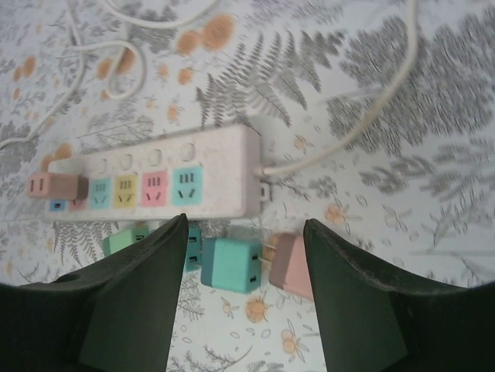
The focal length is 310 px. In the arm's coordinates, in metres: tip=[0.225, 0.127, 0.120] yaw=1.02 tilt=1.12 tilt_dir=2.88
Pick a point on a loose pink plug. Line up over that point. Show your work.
Loose pink plug: at (290, 266)
Spot straight below the gripper: (317, 229)
Gap right in the image ≈ -0.012 m
Gap up in the image ≈ -0.027 m
Image right, in the arm's axes = (cos(yaw), sin(yaw)) = (cos(1.02), sin(1.02)) = (0.523, 0.852)
Image up, in the arm's axes = (-sin(yaw), cos(yaw)) = (-0.852, 0.523)
Move = gap right × image right + gap up × image up = -0.012 × (0.523, 0.852) + (-0.027) × (-0.852, 0.523) = (0.017, -0.024) m
New position = tip + move = (0.225, 0.127) + (0.017, -0.024) = (0.242, 0.103) m
Distance to move = √(0.017² + (-0.024)²) = 0.029 m
Lined up before the move (within 0.02 m)? 0.029 ≥ 0.02, so no
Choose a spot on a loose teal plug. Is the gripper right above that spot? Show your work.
Loose teal plug: at (230, 264)
Spot straight below the gripper: (317, 229)
Gap right in the image ≈ -0.064 m
Gap up in the image ≈ -0.028 m
Image right, in the arm's axes = (cos(yaw), sin(yaw)) = (cos(1.02), sin(1.02)) = (0.523, 0.852)
Image up, in the arm's axes = (-sin(yaw), cos(yaw)) = (-0.852, 0.523)
Move = gap right × image right + gap up × image up = -0.064 × (0.523, 0.852) + (-0.028) × (-0.852, 0.523) = (-0.010, -0.069) m
New position = tip + move = (0.225, 0.127) + (-0.010, -0.069) = (0.215, 0.058) m
Distance to move = √((-0.010)² + (-0.069)²) = 0.070 m
Lined up (within 0.02 m)? 0.070 ≥ 0.02, so no
